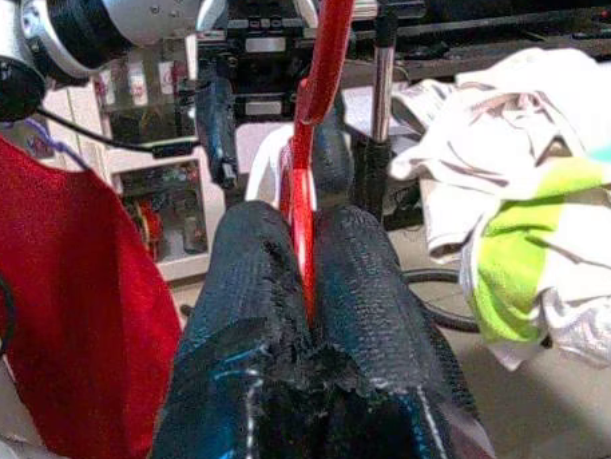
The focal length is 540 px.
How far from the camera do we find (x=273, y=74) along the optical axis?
26.1 cm

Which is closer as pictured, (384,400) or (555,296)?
(384,400)

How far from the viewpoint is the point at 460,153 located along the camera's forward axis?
2.165ft

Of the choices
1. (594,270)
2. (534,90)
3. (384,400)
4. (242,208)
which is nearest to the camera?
(384,400)

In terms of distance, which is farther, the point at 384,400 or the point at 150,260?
the point at 150,260

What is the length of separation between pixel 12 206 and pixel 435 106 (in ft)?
1.85

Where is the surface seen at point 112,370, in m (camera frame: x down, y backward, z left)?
(0.158, -0.606, 0.219)

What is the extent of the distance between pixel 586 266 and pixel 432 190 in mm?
198

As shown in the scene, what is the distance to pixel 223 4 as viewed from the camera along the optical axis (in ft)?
0.84

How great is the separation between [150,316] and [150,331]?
0.62 inches

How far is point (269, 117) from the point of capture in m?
0.27

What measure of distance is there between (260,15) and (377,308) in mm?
208

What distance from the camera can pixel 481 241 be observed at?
56.1 cm

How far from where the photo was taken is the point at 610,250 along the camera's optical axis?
504 millimetres

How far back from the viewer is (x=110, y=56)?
1.090ft

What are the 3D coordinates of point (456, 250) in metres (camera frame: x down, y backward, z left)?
(0.022, -0.609, -0.163)

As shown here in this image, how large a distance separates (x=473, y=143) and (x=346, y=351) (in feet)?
2.11

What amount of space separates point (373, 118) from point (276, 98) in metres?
0.47

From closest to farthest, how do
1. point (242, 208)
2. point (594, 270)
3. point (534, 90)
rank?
point (242, 208)
point (594, 270)
point (534, 90)

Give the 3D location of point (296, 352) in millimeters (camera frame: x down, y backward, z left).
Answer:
(14, -64, 1)

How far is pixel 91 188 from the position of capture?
1.826 ft

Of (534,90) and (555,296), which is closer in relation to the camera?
(555,296)

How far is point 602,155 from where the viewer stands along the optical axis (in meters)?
0.59
